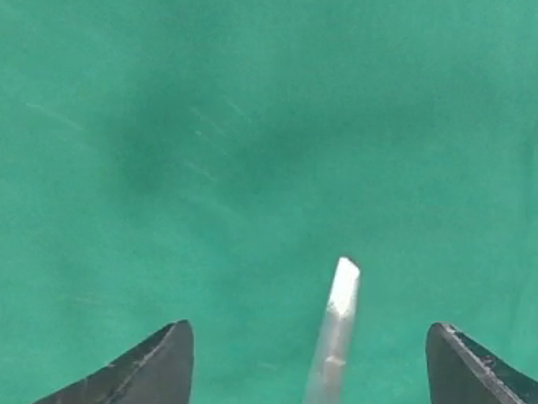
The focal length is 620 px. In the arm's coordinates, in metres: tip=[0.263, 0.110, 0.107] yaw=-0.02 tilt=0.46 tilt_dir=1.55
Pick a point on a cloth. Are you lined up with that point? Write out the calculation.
Cloth: pixel (108, 110)
Going straight down, the gripper lands at: (310, 218)
Gap right in the picture: about -0.068 m
Gap up in the picture: about 0.041 m
Picture right, in the arm's axes = (cos(yaw), sin(yaw)) = (cos(-0.02), sin(-0.02)) = (1.000, -0.020)
Picture up, in the arm's axes = (-sin(yaw), cos(yaw)) = (0.020, 1.000)
Move = gap right * picture right + gap up * picture up = -0.068 * (1.000, -0.020) + 0.041 * (0.020, 1.000) = (-0.067, 0.042) m
Target = tip + move = (0.263, 0.110) + (-0.067, 0.042) = (0.196, 0.152) m
Length of the move = sqrt((-0.067)^2 + 0.042^2) = 0.079 m
Lined up (within 0.02 m)? 0.079 >= 0.02, so no
